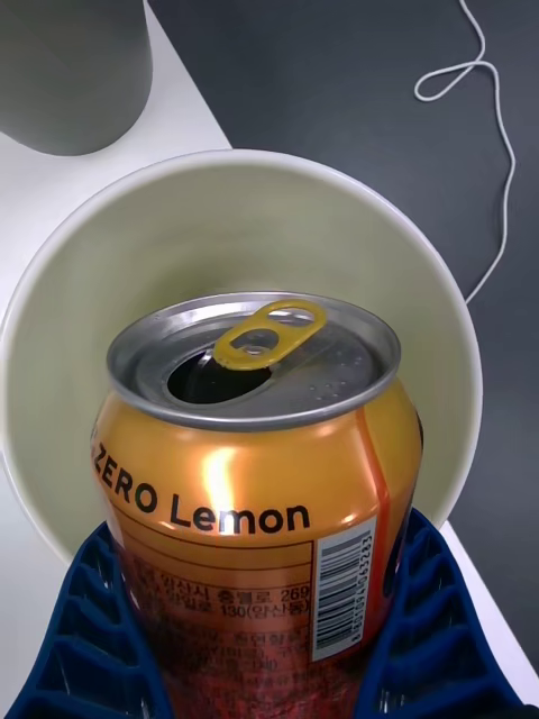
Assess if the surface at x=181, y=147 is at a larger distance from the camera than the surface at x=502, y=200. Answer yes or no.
No.
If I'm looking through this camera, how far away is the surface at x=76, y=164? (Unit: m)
About 0.399 meters.
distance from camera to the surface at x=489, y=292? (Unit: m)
About 0.512 meters.
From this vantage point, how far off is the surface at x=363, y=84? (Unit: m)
About 0.492 meters.
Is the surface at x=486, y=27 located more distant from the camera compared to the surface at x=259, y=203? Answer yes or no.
Yes.
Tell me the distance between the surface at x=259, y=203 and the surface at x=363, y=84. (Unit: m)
About 0.383 meters.
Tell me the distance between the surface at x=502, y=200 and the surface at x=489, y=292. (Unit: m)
About 0.112 meters.
